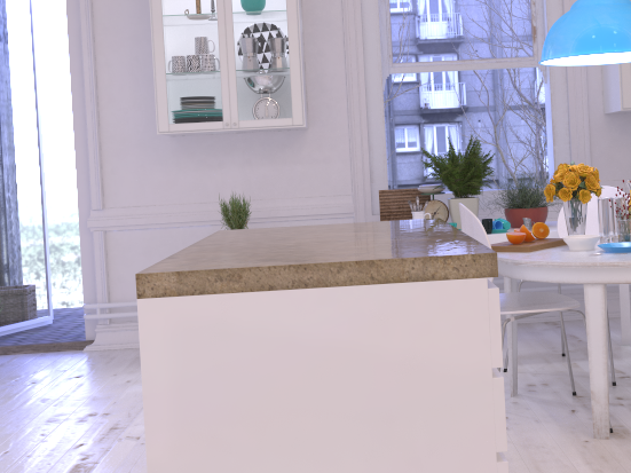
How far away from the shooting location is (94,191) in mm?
6132

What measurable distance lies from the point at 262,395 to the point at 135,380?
3430 millimetres

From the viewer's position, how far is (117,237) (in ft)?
20.2

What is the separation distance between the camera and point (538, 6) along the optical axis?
6.11 m

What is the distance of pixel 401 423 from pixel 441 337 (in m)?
0.17

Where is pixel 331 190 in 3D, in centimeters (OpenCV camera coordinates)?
(10, -28, 611)

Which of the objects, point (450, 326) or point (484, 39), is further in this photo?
point (484, 39)

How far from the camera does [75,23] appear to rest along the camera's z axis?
241 inches

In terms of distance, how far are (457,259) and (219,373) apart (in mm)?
477

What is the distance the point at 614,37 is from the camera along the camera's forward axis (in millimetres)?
4019

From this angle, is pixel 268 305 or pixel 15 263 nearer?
pixel 268 305

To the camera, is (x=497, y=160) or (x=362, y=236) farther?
(x=497, y=160)

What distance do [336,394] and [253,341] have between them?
18 centimetres

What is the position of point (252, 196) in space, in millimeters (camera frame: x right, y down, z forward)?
(-372, -241, 6125)

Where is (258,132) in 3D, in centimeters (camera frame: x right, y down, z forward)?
(-34, -62, 610)

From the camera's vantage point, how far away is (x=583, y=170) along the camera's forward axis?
13.4 ft

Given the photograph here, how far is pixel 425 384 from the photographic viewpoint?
1.86 metres

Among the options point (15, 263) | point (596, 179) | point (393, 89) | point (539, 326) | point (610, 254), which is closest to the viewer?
point (610, 254)

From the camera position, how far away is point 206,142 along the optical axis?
241 inches

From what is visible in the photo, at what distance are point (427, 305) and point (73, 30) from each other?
478 cm

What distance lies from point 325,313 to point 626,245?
234 cm

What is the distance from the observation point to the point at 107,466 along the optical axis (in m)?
3.71

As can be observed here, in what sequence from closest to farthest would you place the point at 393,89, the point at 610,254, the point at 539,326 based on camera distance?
the point at 610,254
the point at 539,326
the point at 393,89
